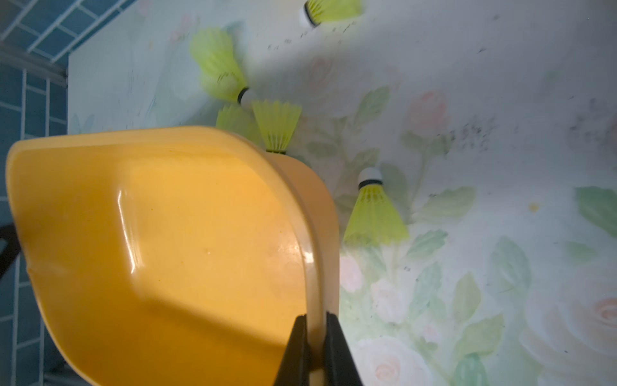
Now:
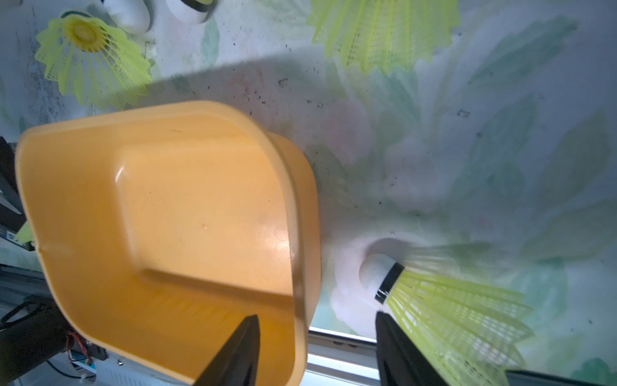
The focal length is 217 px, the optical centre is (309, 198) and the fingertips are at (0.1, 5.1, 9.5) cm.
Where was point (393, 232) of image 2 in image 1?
[381, 336]
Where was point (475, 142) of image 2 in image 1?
[416, 284]
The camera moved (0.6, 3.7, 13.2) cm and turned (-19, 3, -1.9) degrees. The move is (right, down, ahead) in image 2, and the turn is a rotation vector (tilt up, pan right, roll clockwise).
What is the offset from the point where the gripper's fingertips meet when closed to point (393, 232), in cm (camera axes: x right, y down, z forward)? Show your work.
Same point in image 1: (381, 336)
Lens distortion: small
With the camera's turn undone = (381, 336) rotated by (19, -3, 1.9) degrees = (357, 250)
Parallax in x = 357 - 393 = -36 px
Pixels from centre = 357 - 309 = 48 px
Depth = (focal length × move right - pixels from centre × move ahead) / parallax = (217 × 0.6 - 48 × 13.2) / (-36) = (130.2 - 633.6) / (-36) = -503.4 / (-36) = 14.0 cm
Right of the camera ≈ 5.4 cm
Down from the camera ≈ 2.0 cm
Offset = (right, down, depth) - fingertips = (5.4, 2.0, 14.0) - (0.1, 5.1, 9.5) = (5.3, -3.1, 4.5) cm
Between the fingers? no
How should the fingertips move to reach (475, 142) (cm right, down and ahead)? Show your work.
Same point in image 1: (416, 284)
Lens distortion: small
With the camera's turn undone = (416, 284) rotated by (19, -3, 1.9) degrees = (394, 210)
Parallax in x = 394 - 475 = -81 px
Pixels from centre = 394 - 309 = 85 px
Depth = (focal length × move right - pixels from centre × move ahead) / parallax = (217 × 0.6 - 85 × 13.2) / (-81) = (130.2 - 1122) / (-81) = -991.8 / (-81) = 12.2 cm
Right of the camera ≈ 9.3 cm
Down from the camera ≈ -3.0 cm
Offset = (right, down, depth) - fingertips = (9.3, -3.0, 12.2) - (0.1, 5.1, 9.5) = (9.2, -8.1, 2.7) cm
Between the fingers? no
